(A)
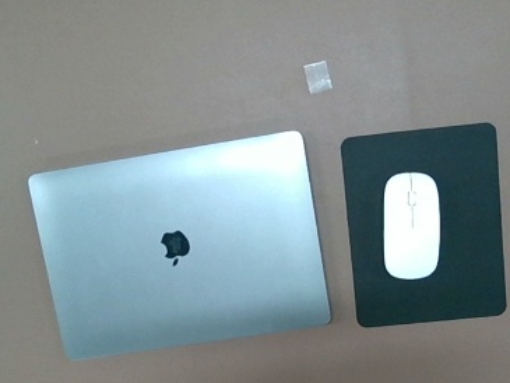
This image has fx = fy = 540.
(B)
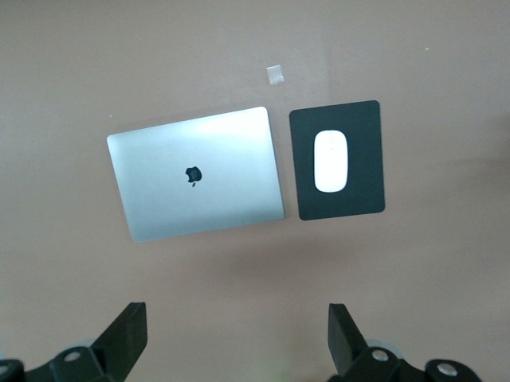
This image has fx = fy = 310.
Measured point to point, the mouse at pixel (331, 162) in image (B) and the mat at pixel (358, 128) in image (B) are 7.6 cm apart.
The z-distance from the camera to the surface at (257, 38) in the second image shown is 53.8 cm.
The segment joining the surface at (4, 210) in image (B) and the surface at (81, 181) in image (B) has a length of 17.7 cm.
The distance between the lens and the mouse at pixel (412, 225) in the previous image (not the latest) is 56.6 cm.
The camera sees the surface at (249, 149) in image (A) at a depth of 57.8 cm.
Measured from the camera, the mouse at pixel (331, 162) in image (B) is 56.9 cm away.
